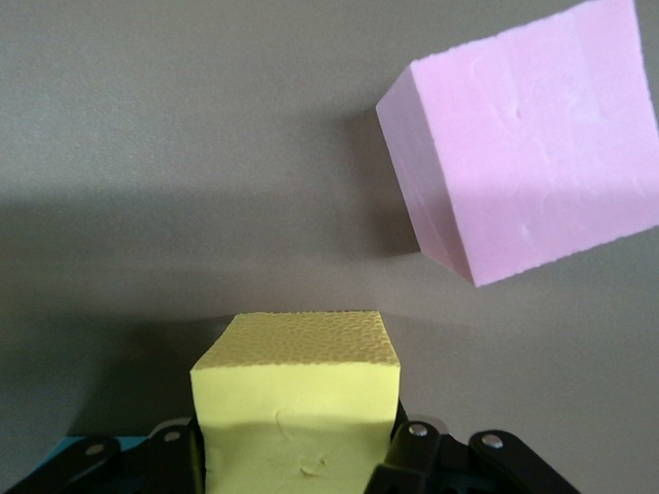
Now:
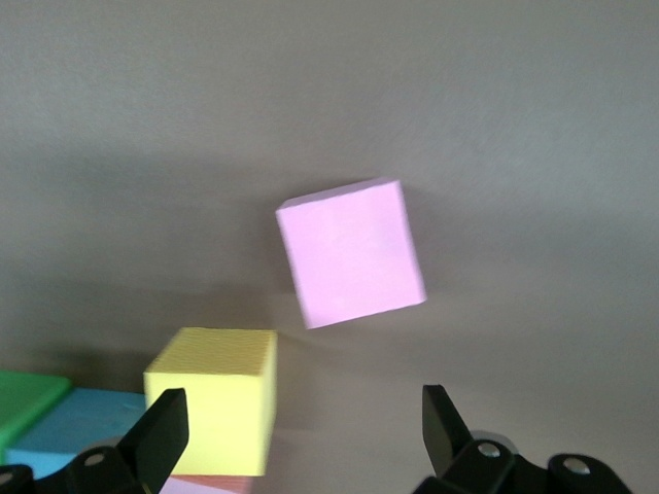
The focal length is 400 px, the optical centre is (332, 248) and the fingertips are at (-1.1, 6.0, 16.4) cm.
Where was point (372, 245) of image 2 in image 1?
[584, 118]
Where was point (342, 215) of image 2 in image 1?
[529, 63]
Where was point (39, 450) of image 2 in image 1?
out of view
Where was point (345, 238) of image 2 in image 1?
[536, 107]
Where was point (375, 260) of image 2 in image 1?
[592, 146]
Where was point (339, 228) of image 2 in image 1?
[522, 91]
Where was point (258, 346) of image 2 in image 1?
[366, 328]
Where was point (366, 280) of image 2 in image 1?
[576, 186]
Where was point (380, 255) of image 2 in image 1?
[600, 136]
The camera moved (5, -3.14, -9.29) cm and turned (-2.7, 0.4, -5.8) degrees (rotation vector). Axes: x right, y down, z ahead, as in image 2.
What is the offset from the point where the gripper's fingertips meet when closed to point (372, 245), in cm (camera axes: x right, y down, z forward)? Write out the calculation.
In image 1: (584, 118)
Lens distortion: small
With the camera's turn undone = (584, 118) rotated by (2.7, -0.4, 5.8) degrees = (597, 124)
Disparity in x = 597 - 372 = 225 px
Pixels from centre = 597 - 332 = 265 px
Depth = (focal length * move right - pixels from centre * move ahead) / disparity = (400 * 5 - 265 * (-9.29)) / 225 = (2000 - (-2461.85)) / 225 = 4461.85 / 225 = 19.8 cm
Right of the camera = (x - centre x) * depth / focal length = (372 - 332) * 19.8 / 400 = 2.0 cm
Down from the camera = (y - centre y) * depth / focal length = (245 - 248) * 19.8 / 400 = -0.1 cm
From the fingertips = (right, down, depth) - fingertips = (2.0, -0.1, 19.8) - (-1.1, 6.0, 16.4) = (3.1, -6.1, 3.4) cm
Is that point where the fingertips would close? no
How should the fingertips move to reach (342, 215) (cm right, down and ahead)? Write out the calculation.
In image 1: (529, 63)
Lens distortion: small
With the camera's turn undone = (529, 63) rotated by (2.7, -0.4, 5.8) degrees = (549, 62)
Disparity in x = 549 - 342 = 207 px
Pixels from centre = 549 - 332 = 217 px
Depth = (focal length * move right - pixels from centre * move ahead) / disparity = (400 * 5 - 217 * (-9.29)) / 207 = (2000 - (-2015.93)) / 207 = 4015.93 / 207 = 19.4 cm
Right of the camera = (x - centre x) * depth / focal length = (342 - 332) * 19.4 / 400 = 0.5 cm
Down from the camera = (y - centre y) * depth / focal length = (215 - 248) * 19.4 / 400 = -1.6 cm
From the fingertips = (right, down, depth) - fingertips = (0.5, -1.6, 19.4) - (-1.1, 6.0, 16.4) = (1.6, -7.6, 3.0) cm
Is that point where the fingertips would close? no
